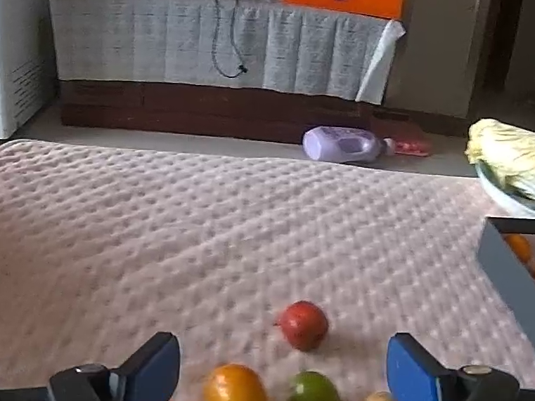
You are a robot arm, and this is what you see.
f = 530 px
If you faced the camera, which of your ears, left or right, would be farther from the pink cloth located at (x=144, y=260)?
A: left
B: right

A

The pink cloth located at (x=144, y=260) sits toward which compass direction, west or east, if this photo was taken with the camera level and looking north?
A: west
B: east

A

